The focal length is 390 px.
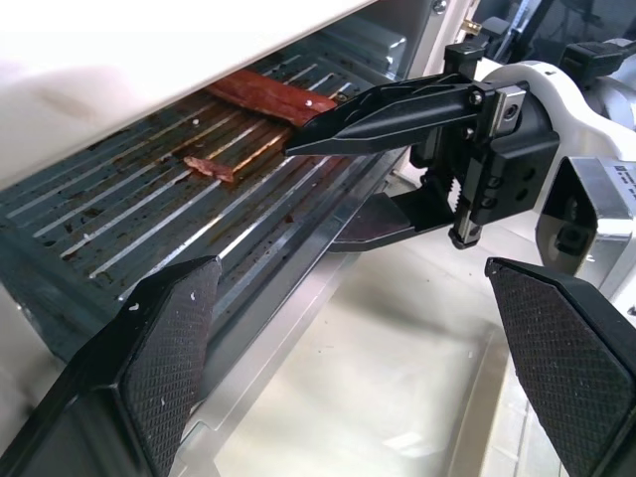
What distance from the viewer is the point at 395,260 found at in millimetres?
289

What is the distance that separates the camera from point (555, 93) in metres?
0.140

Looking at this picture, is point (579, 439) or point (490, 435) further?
point (490, 435)

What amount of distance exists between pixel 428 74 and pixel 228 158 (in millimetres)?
149

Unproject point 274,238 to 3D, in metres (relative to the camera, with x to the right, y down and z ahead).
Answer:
(-0.019, -0.001, 0.179)

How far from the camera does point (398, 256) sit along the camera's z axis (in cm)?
29.2

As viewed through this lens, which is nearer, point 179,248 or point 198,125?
point 179,248

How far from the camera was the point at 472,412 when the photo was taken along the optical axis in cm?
22.4

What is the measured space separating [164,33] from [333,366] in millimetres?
197

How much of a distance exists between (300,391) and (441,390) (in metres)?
0.084

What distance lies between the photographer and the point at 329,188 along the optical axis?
0.652 feet

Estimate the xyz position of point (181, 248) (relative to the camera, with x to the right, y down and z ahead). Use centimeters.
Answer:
(-5.9, 0.4, 17.1)

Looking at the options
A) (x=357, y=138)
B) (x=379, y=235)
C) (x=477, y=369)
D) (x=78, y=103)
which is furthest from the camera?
(x=477, y=369)

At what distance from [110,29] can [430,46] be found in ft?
0.737

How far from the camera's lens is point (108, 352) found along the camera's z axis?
0.061 meters

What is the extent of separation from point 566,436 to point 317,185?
153mm

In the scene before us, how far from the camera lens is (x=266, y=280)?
16.5cm

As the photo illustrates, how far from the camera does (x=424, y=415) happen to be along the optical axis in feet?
0.719

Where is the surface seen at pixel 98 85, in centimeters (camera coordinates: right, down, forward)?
(-3.5, -2.5, 6.3)

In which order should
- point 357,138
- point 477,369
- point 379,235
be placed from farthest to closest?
1. point 477,369
2. point 379,235
3. point 357,138

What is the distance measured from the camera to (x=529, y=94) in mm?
146

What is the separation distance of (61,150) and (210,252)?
0.373 ft
